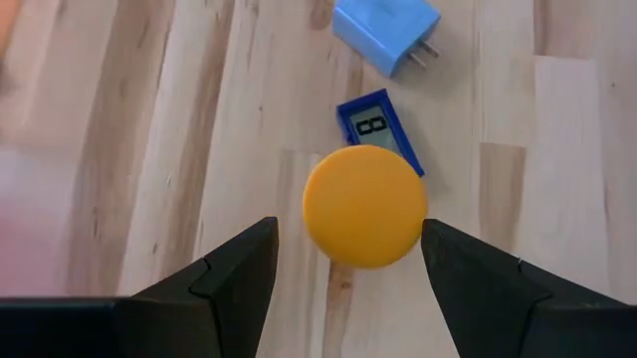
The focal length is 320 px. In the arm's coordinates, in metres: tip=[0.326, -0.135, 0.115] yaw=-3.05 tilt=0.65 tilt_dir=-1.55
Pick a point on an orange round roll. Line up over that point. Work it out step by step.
Orange round roll: at (365, 194)
Spot straight below the gripper: (349, 238)
Error right in the image: about 0.005 m
Error up in the image: about 0.016 m
Image right, in the arm's axes = (cos(yaw), sin(yaw)) = (cos(-3.05), sin(-3.05)) = (-0.996, -0.091)
Image up, in the arm's axes = (-sin(yaw), cos(yaw)) = (0.091, -0.996)
Move = error right * image right + error up * image up = 0.005 * (-0.996, -0.091) + 0.016 * (0.091, -0.996) = (-0.004, -0.016) m
New position = tip + move = (0.326, -0.135) + (-0.004, -0.016) = (0.322, -0.151) m
Distance to move = sqrt((-0.004)^2 + (-0.016)^2) = 0.016 m
Lined up to begin with (within 0.02 m)? 0.016 < 0.02, so yes
